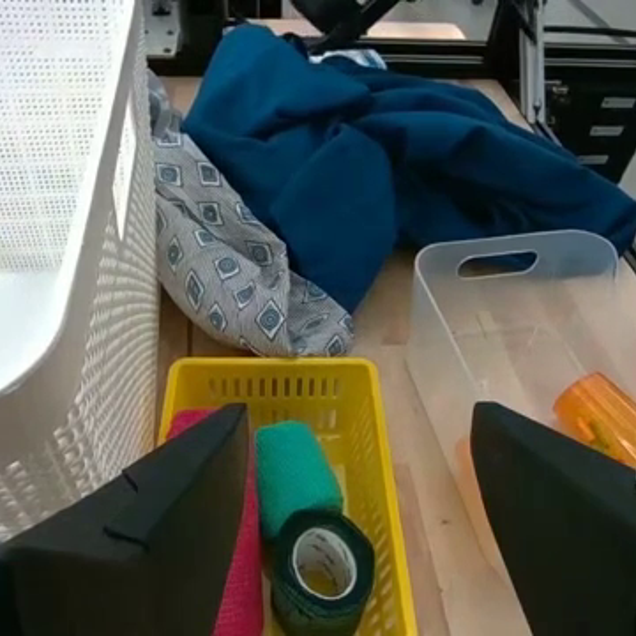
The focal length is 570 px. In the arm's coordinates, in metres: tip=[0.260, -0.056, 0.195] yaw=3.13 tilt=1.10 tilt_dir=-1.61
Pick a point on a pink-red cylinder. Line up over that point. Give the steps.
Pink-red cylinder: pixel (244, 578)
Spot straight below the gripper: below the image
Error right in the image ≈ -0.029 m
Error up in the image ≈ 0.027 m
Image right, in the arm's axes = (cos(yaw), sin(yaw)) = (cos(3.13), sin(3.13)) = (-1.000, 0.012)
Image up, in the arm's axes = (-sin(yaw), cos(yaw)) = (-0.012, -1.000)
Move = error right × image right + error up × image up = -0.029 × (-1.000, 0.012) + 0.027 × (-0.012, -1.000) = (0.029, -0.027) m
Target = tip + move = (0.260, -0.056) + (0.029, -0.027) = (0.289, -0.083) m
Distance to move = √(0.029² + (-0.027)²) = 0.040 m
Lined up already (within 0.02 m)? 0.040 ≥ 0.02, so no
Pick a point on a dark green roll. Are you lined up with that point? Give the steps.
Dark green roll: pixel (311, 529)
Spot straight below the gripper: below the image
Error right in the image ≈ -0.001 m
Error up in the image ≈ 0.050 m
Image right, in the arm's axes = (cos(yaw), sin(yaw)) = (cos(3.13), sin(3.13)) = (-1.000, 0.012)
Image up, in the arm's axes = (-sin(yaw), cos(yaw)) = (-0.012, -1.000)
Move = error right × image right + error up × image up = -0.001 × (-1.000, 0.012) + 0.050 × (-0.012, -1.000) = (0.000, -0.050) m
Target = tip + move = (0.260, -0.056) + (0.000, -0.050) = (0.260, -0.106) m
Distance to move = √(0.000² + (-0.050)²) = 0.050 m
Lined up (within 0.02 m)? 0.050 ≥ 0.02, so no
